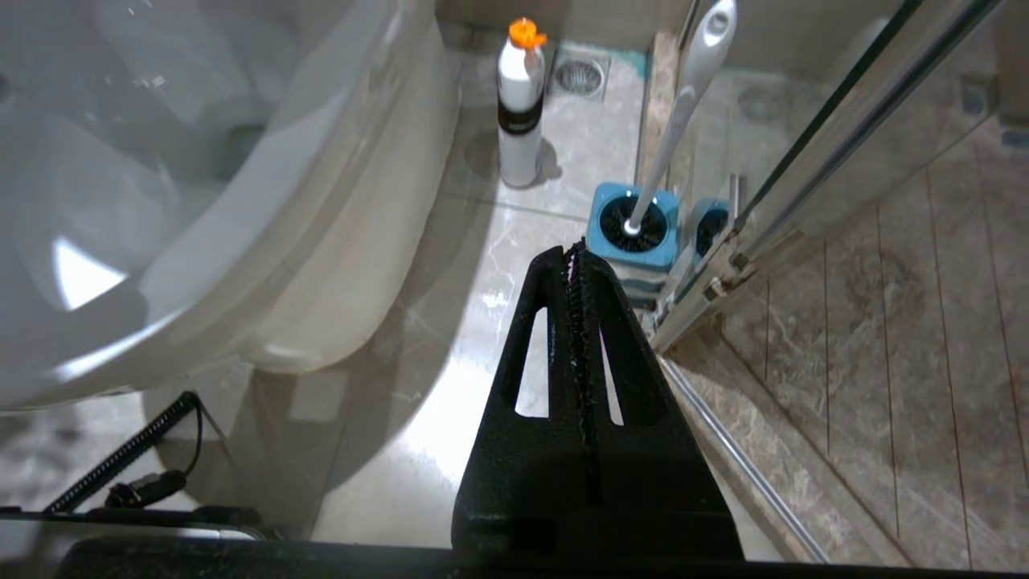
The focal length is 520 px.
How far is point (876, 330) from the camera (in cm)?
66.8
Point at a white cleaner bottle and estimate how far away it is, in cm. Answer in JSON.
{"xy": [519, 65], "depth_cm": 58.8}
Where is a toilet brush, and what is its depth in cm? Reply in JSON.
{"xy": [633, 214], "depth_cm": 56.8}
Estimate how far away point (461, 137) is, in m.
0.81
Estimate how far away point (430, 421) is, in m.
0.65
